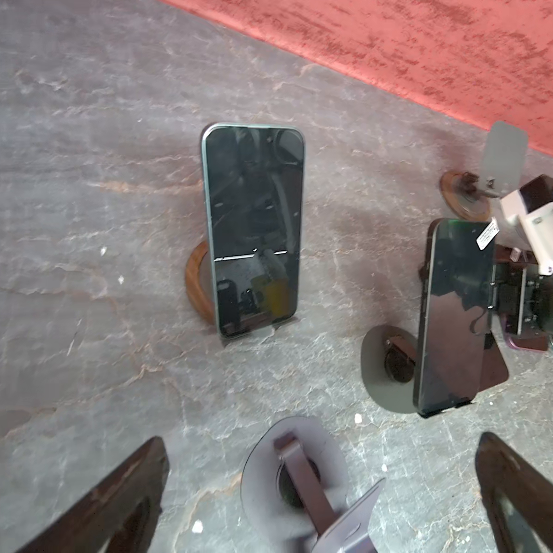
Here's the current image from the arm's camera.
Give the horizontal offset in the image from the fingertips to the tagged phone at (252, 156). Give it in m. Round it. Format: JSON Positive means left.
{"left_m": 0.04}
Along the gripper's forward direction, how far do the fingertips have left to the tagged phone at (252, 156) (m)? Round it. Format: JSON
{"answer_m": 0.15}
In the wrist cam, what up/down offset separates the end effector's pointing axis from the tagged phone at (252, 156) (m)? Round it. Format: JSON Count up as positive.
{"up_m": 0.06}
